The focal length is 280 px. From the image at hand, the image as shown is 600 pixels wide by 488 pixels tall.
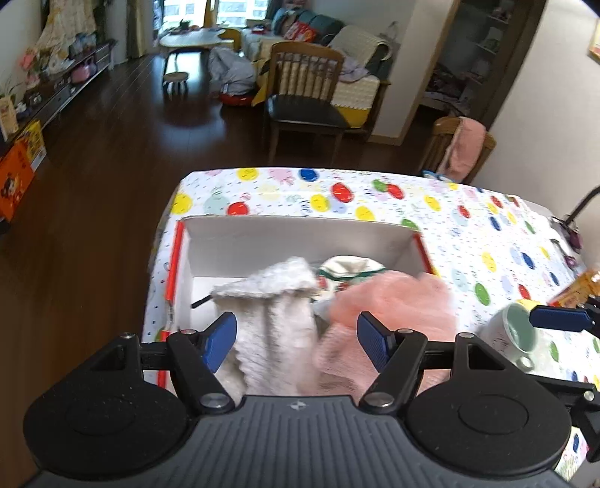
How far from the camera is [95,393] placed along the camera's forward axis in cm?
4.9

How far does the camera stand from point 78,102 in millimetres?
1984

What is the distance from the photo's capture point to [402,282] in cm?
18.4

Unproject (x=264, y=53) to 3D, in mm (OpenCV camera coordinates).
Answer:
(-278, -1646, 1938)

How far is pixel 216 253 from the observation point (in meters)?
0.31

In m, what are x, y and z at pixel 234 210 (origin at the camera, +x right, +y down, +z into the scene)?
(-0.099, -0.060, 0.429)

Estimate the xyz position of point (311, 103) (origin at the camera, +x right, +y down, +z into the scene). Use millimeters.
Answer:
(76, -850, 1485)

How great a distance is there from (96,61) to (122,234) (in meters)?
2.88

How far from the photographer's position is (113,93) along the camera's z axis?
2.16 meters

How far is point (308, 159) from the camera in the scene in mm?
1729

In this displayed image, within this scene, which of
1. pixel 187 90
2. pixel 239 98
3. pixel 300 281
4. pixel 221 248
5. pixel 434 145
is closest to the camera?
pixel 300 281

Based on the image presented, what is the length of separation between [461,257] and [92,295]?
1.31m

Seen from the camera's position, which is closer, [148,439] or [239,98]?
[148,439]

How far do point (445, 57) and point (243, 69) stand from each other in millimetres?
2894

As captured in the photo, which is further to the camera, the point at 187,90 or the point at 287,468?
the point at 187,90

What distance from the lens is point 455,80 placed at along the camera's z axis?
264.8cm

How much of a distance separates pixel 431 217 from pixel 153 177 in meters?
1.51

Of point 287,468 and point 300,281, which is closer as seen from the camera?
point 287,468

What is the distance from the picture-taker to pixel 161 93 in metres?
2.22

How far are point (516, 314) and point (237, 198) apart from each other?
0.49 meters

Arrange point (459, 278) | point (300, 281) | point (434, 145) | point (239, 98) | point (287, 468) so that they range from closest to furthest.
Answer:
point (287, 468)
point (300, 281)
point (459, 278)
point (434, 145)
point (239, 98)

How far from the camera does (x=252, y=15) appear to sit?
3324 mm

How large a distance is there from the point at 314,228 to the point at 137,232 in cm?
121.2
